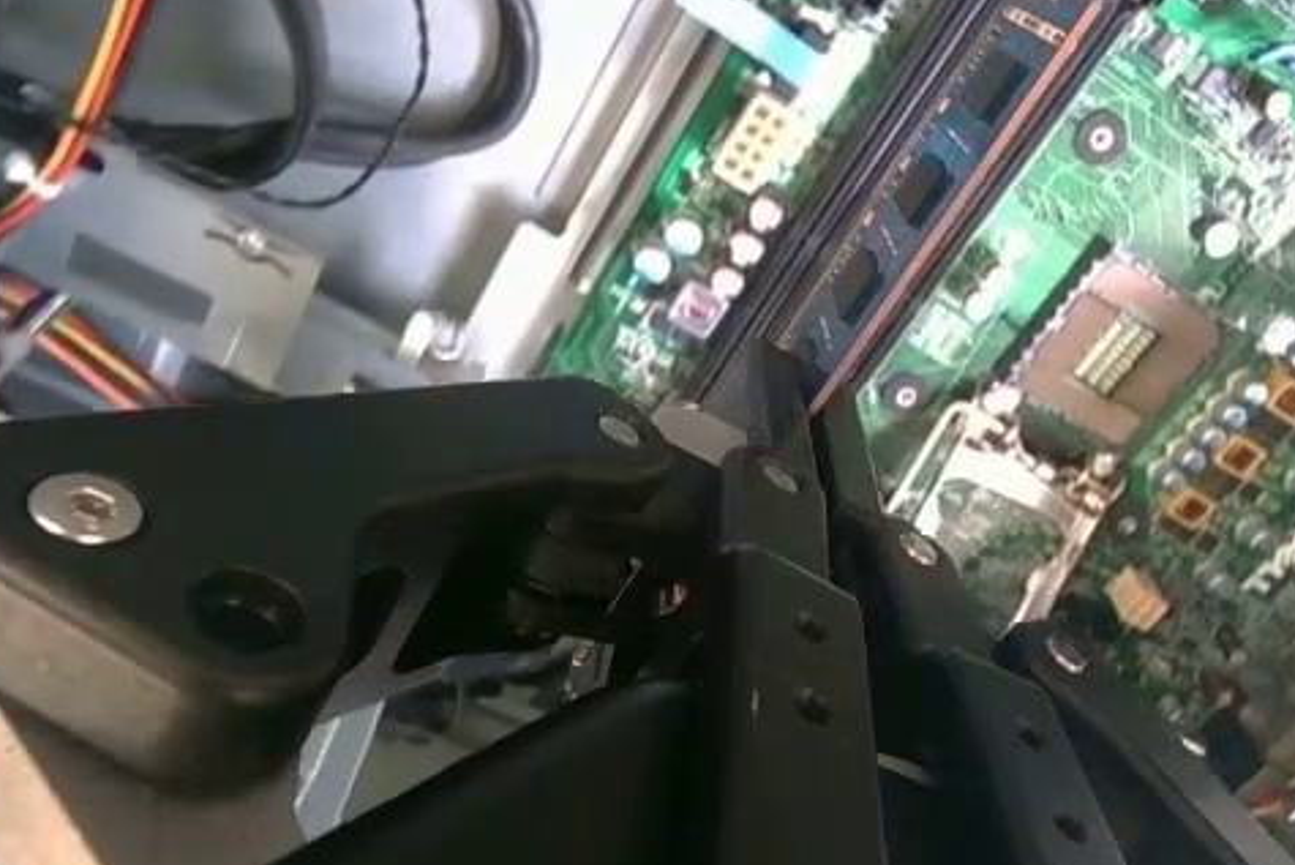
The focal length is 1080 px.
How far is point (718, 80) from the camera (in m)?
0.232
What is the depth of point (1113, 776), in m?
0.101
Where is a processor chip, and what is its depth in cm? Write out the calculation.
Pixel: (1124, 345)
Opposite edges: (1070, 419), (1169, 292)
Size in pixels = sqrt((1169 - 1070)**2 + (419 - 292)**2) = 161 px
Physical size ~ 3.8 cm
Depth = focal length * physical size / size in pixels = 1080 * 3.8 / 161 = 25.5 cm
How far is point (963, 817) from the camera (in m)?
0.082
